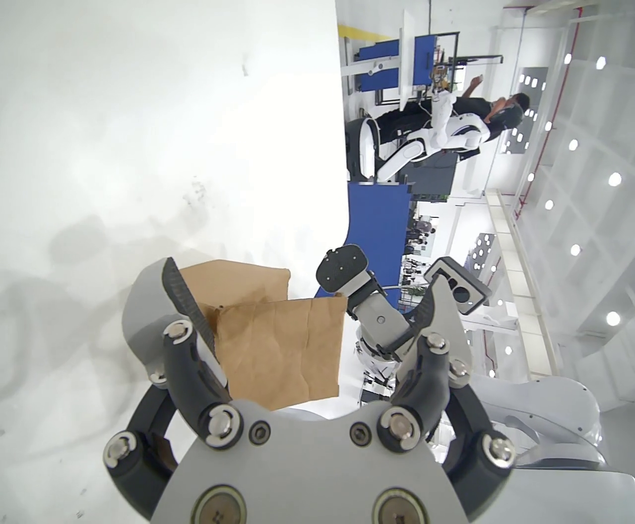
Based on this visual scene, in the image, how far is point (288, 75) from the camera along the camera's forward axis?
0.29 meters

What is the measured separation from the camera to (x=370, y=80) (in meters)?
2.38

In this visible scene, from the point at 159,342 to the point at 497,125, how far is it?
261.1 centimetres

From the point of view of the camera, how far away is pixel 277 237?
0.32 m

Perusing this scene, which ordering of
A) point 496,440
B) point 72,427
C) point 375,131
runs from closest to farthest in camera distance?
point 496,440
point 72,427
point 375,131

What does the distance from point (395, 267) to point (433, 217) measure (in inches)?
231.25

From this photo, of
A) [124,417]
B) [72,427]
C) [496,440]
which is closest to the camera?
[496,440]

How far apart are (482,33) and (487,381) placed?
7.16m

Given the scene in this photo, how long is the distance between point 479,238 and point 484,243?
0.16 metres

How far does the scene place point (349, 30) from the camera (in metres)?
2.19

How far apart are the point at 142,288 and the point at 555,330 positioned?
649.1 cm

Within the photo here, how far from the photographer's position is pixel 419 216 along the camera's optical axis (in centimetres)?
601.1

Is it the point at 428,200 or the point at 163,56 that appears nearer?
the point at 163,56

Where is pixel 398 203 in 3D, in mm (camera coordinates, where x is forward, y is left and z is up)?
(943, -359, 261)

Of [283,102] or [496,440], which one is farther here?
[283,102]

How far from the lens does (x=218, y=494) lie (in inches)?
1.88

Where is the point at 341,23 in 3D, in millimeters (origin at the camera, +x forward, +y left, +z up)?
(2004, -290, 2207)

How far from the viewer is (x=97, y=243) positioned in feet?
0.45

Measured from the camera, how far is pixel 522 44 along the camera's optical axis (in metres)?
4.17

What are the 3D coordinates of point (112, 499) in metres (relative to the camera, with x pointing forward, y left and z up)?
(0.157, 0.148, -0.175)

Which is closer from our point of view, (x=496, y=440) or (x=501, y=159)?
(x=496, y=440)

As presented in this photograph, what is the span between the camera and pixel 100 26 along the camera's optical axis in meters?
0.12

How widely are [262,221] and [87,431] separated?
235mm
